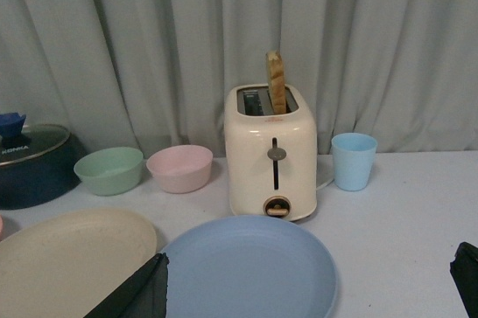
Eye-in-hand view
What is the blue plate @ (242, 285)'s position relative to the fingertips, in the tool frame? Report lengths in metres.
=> left: 0.041 / down: 0.259 / forward: 0.227
